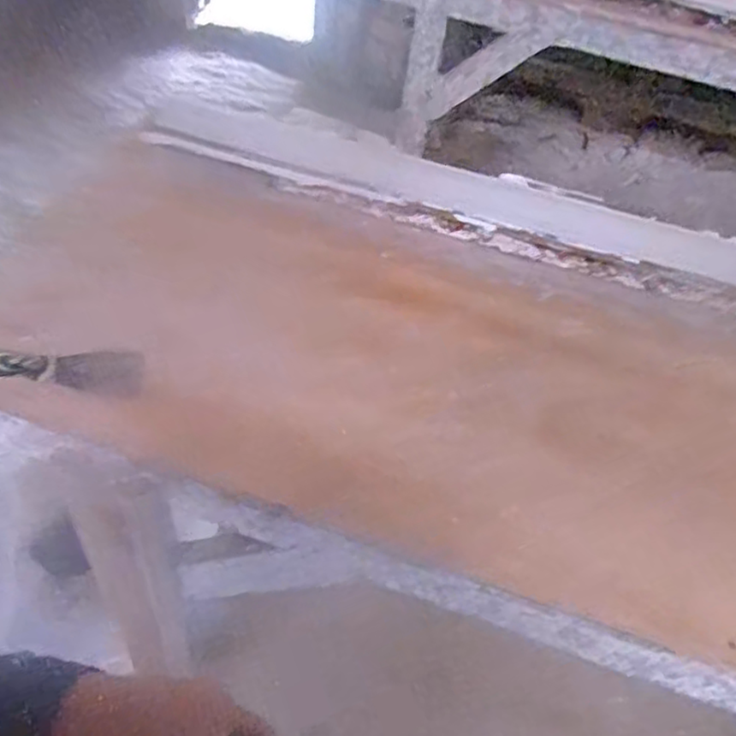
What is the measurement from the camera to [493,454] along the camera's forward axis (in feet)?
2.335

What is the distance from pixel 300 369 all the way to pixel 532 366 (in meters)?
0.270

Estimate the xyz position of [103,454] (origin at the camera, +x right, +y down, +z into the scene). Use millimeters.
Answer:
(-262, 86, 671)

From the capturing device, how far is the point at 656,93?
2.554 metres

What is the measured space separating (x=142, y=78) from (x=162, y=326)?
219.3cm

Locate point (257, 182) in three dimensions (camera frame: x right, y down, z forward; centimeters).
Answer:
(-15.2, -25.4, 92.7)

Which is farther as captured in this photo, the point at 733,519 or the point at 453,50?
the point at 453,50

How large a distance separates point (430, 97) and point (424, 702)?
54.95 inches

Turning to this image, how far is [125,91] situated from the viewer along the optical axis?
2574 millimetres

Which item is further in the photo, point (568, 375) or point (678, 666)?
point (568, 375)

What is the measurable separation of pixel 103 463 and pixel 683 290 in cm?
72.6

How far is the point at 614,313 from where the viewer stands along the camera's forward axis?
2.876 feet

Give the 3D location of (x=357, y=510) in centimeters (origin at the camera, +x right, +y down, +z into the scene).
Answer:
(-1.0, 13.5, 65.5)

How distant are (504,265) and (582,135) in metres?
2.095

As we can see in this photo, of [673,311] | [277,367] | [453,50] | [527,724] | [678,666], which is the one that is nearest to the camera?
[678,666]

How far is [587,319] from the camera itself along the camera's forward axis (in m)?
0.867

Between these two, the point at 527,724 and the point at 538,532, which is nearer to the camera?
the point at 538,532

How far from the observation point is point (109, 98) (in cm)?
252.8

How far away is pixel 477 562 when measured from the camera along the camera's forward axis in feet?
2.119

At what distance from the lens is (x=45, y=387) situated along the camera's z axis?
0.680 metres

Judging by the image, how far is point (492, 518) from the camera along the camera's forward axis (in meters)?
0.668

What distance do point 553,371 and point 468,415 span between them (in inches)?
5.16

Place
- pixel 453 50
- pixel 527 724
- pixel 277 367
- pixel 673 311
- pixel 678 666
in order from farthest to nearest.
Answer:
pixel 453 50 > pixel 527 724 > pixel 673 311 > pixel 277 367 > pixel 678 666
